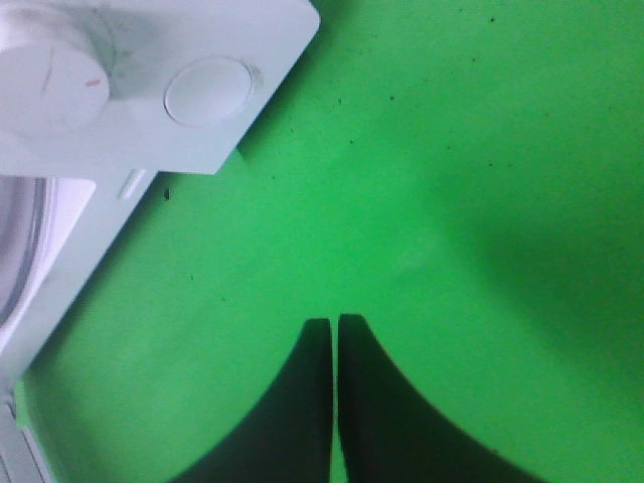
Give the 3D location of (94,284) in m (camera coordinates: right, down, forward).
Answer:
(-0.162, 0.043, 0.359)

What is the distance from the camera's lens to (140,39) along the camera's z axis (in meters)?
0.161

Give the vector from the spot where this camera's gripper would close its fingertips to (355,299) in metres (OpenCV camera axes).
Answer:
(0.013, 0.000, 0.084)

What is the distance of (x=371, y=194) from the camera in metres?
0.198

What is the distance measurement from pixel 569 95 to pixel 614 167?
25mm

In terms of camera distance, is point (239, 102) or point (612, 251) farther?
point (239, 102)

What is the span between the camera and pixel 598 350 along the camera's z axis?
14.7 cm

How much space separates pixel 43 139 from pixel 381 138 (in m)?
0.121

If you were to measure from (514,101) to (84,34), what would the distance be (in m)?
0.131

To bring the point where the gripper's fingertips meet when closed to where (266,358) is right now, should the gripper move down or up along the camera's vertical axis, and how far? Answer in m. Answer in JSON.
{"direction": "down", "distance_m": 0.033}

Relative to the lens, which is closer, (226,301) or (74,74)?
(74,74)

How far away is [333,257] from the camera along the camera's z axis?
212mm

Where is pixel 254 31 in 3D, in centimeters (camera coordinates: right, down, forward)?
(-2.5, -6.9, 18.1)

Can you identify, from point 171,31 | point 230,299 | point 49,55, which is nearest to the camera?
point 49,55

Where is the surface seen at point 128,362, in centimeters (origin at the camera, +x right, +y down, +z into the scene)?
(-12.6, 9.1, 32.9)

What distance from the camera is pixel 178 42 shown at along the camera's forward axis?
169 mm

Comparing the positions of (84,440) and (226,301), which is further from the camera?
(84,440)

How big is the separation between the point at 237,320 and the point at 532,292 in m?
0.147

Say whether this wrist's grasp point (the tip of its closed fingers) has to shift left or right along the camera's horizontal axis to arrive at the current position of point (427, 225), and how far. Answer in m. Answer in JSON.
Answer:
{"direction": "right", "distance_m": 0.038}

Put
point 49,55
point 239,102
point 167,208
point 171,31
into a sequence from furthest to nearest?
point 167,208
point 239,102
point 171,31
point 49,55

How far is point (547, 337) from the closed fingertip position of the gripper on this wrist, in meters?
0.077

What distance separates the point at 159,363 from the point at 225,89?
185mm

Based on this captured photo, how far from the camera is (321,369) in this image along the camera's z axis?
0.090 meters

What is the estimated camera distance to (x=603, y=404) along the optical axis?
5.74 inches

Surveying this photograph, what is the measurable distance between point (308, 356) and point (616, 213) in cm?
10.2

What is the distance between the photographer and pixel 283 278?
0.763ft

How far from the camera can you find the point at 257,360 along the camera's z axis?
0.244m
